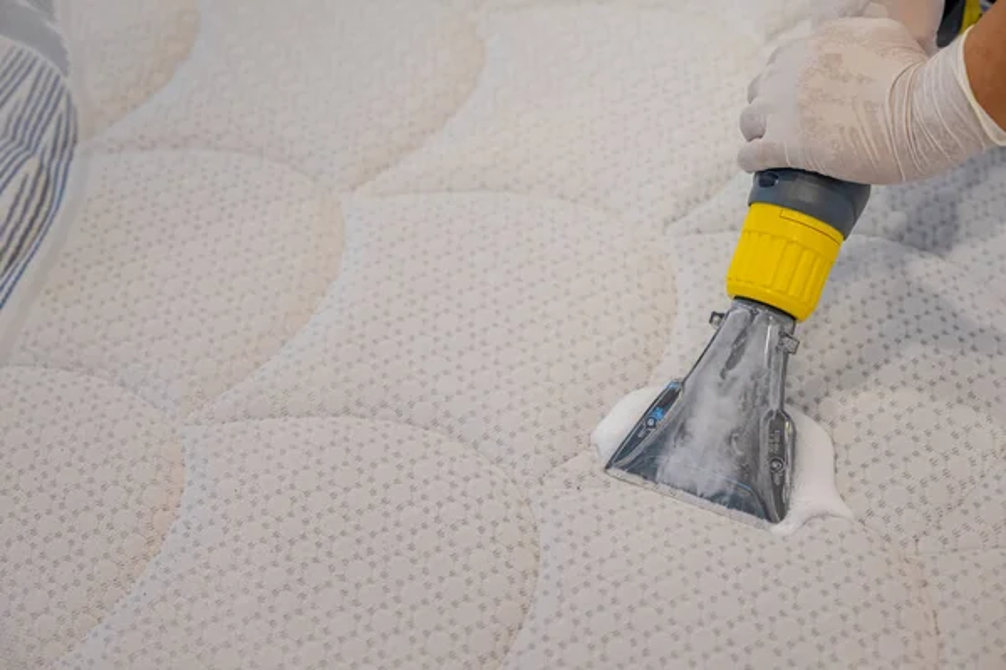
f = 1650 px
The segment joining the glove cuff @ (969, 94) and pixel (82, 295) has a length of 594 mm.
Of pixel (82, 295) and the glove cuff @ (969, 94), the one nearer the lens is the glove cuff @ (969, 94).
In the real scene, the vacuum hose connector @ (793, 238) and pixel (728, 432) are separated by 126 mm, point to point.
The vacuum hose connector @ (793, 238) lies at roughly 1010 mm from the camera.
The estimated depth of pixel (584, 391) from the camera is 1055 mm.
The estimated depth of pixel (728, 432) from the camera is 1008 mm.
